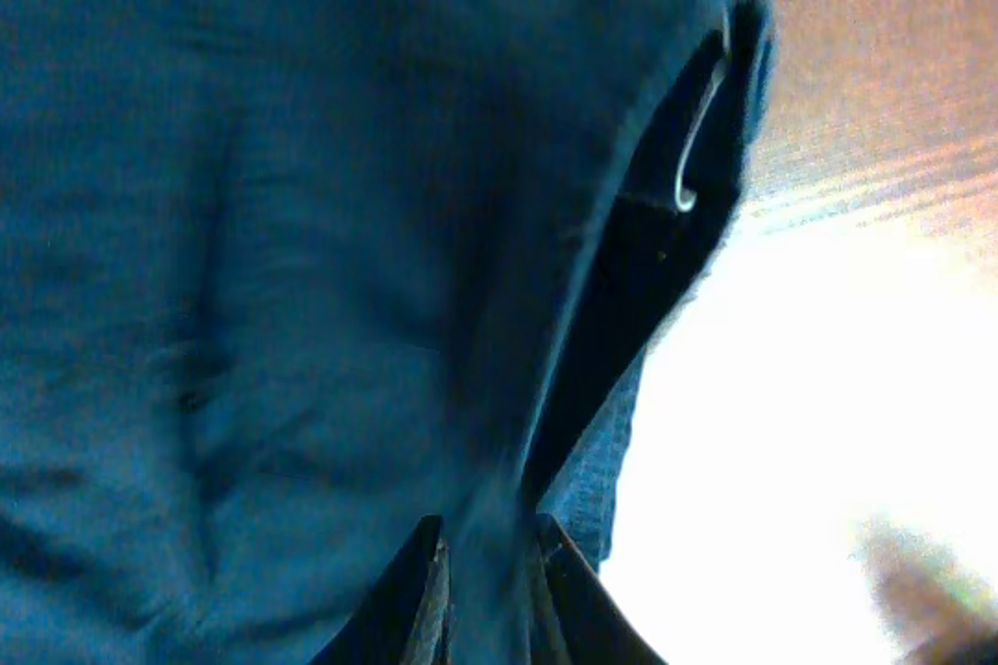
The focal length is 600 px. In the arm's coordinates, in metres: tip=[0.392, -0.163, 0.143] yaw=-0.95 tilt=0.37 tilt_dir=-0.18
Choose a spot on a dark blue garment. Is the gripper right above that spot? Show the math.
Dark blue garment: pixel (259, 202)
Where the gripper would land: (389, 339)
Offset right in the image: about -0.047 m
Offset up in the image: about 0.055 m
Image right, in the arm's axes = (cos(yaw), sin(yaw)) = (cos(-0.95), sin(-0.95)) = (0.582, -0.813)
Image up, in the arm's axes = (-sin(yaw), cos(yaw)) = (0.813, 0.582)
Move = offset right * image right + offset up * image up = -0.047 * (0.582, -0.813) + 0.055 * (0.813, 0.582) = (0.017, 0.070) m
New position = tip + move = (0.392, -0.163) + (0.017, 0.070) = (0.409, -0.093) m
Distance to move = sqrt(0.017^2 + 0.070^2) = 0.072 m
Lined up (within 0.02 m)? 0.072 >= 0.02, so no
